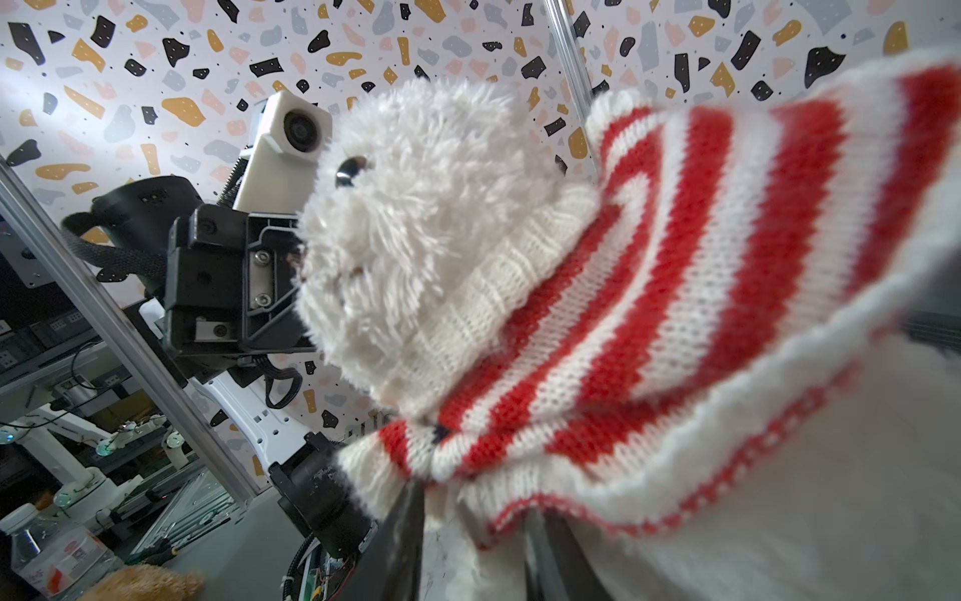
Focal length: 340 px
Quick one, camera's view: which side of the knitted sleeve at (776, 228) is closer to the gripper, left or right?
A: right
B: left
B
Suppose the right side of the image were blacked out. Would the knitted sleeve at (776, 228) be hidden?
A: yes
B: no
A
